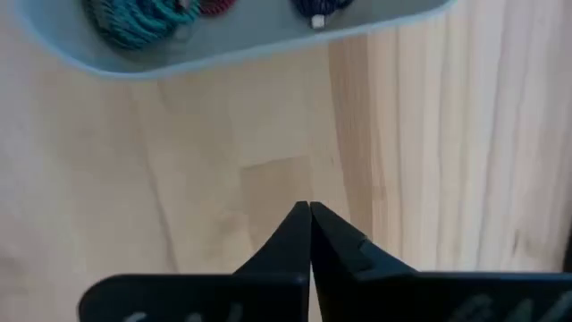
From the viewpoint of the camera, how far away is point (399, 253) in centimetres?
24.6

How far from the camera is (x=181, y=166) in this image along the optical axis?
0.166 meters

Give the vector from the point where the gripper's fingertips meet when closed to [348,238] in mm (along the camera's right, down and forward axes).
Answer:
(6, 1, -34)

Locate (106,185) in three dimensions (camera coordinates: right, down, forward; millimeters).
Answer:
(-96, 12, 155)

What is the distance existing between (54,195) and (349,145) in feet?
0.574

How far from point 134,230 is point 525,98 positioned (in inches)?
12.80

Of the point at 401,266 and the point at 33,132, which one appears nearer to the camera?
the point at 401,266

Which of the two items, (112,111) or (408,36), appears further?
(408,36)

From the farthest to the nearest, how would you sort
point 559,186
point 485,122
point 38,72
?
point 559,186
point 485,122
point 38,72

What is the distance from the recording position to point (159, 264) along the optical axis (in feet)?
0.577

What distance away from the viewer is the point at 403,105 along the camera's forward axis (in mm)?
209

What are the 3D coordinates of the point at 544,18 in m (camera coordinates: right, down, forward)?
(0.214, -0.118, 0.236)

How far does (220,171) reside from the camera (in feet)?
0.573

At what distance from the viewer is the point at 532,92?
0.253m

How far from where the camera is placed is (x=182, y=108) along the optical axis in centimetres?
15.9

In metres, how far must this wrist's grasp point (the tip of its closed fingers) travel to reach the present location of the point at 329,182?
0.096

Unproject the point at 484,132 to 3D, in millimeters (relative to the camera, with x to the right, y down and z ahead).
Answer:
(172, -25, 245)

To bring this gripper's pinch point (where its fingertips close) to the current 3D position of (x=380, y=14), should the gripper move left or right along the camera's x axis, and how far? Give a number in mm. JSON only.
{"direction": "right", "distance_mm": 51}

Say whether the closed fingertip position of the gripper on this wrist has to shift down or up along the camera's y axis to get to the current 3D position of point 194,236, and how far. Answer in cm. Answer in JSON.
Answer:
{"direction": "down", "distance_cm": 2.7}

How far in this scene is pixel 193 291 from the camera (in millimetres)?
34

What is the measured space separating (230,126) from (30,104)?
95 mm

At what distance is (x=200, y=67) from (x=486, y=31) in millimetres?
216

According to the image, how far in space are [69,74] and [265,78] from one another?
99 millimetres

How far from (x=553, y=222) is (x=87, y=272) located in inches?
17.22

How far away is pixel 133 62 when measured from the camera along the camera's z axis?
0.474 feet

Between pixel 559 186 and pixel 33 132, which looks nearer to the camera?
pixel 33 132

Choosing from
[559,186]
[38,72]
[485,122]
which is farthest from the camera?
[559,186]
